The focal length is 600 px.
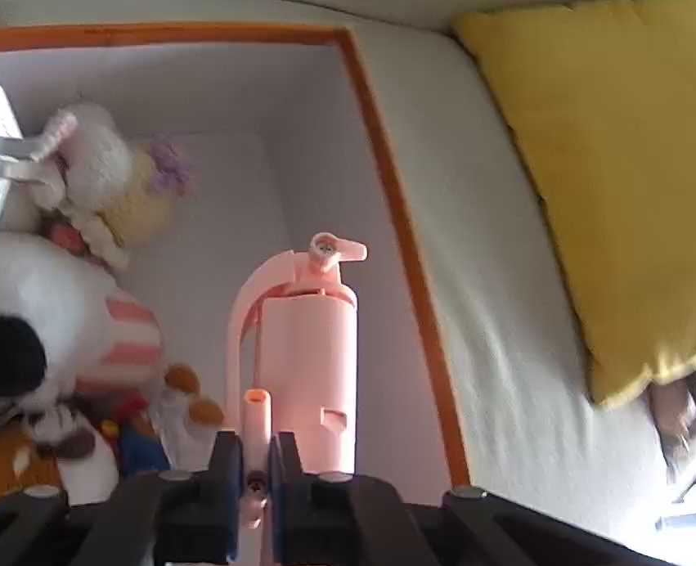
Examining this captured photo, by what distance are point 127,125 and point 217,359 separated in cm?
13.8

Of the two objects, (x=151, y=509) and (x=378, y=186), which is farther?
(x=378, y=186)

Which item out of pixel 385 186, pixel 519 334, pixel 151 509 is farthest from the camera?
pixel 519 334

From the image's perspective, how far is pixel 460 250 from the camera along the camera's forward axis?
50.7 centimetres

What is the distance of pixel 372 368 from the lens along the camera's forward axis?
28.9 cm

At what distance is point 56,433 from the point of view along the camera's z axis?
22.3 centimetres

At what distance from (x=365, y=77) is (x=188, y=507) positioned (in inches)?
9.22

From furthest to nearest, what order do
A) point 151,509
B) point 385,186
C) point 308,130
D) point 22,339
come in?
1. point 308,130
2. point 385,186
3. point 22,339
4. point 151,509

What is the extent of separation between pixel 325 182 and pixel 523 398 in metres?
0.294

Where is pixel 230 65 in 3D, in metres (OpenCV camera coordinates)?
(-0.056, -0.109, 0.291)

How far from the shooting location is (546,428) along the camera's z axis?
515 millimetres

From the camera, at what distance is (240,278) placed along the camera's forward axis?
347 mm

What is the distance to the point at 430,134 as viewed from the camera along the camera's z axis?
0.540m

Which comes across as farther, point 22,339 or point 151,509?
point 22,339

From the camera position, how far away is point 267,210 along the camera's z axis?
0.365 m

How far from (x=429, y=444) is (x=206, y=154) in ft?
0.691

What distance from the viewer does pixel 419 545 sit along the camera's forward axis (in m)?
0.074

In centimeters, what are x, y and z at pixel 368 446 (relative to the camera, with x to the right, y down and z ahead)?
(1.1, 8.1, 30.0)

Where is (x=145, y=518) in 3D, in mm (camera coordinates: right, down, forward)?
(-27, 33, 78)

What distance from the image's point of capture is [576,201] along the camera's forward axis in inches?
22.75

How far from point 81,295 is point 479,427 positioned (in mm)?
320

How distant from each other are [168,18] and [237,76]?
6.33 inches

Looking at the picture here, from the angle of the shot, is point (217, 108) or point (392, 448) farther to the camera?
point (217, 108)
